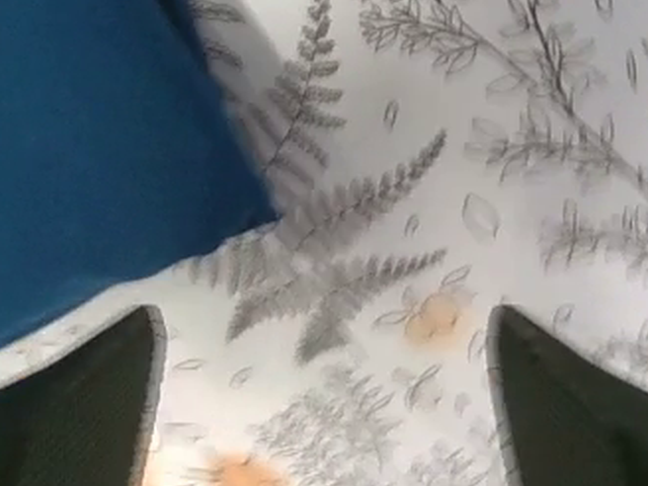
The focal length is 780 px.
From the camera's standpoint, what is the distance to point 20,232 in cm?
17.7

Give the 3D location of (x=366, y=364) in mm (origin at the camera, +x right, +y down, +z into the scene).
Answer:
(11, 30, 195)

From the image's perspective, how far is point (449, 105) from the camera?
158 millimetres

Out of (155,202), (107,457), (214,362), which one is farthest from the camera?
(214,362)

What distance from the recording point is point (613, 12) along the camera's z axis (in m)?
0.14

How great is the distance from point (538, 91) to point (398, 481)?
11.3cm

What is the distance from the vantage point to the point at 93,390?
108mm

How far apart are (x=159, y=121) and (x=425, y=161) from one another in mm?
56

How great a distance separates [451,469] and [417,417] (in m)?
0.02

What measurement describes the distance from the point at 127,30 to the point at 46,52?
0.02 meters

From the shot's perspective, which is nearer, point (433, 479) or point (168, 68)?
point (168, 68)

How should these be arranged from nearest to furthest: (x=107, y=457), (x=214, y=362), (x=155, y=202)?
(x=107, y=457), (x=155, y=202), (x=214, y=362)

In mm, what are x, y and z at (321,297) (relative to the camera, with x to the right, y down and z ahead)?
(-1, 13, 188)

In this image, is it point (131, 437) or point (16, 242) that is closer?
point (131, 437)

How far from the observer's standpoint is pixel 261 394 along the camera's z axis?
0.21 m

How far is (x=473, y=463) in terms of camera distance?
7.93 inches

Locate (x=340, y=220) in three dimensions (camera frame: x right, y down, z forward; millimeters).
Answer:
(4, -5, 177)

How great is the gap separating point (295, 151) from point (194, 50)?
0.100ft

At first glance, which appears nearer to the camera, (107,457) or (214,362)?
(107,457)

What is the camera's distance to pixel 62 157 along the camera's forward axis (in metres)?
0.16

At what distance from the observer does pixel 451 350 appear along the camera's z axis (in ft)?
0.61

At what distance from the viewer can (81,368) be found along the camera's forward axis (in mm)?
109

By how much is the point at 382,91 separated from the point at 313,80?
0.01 meters
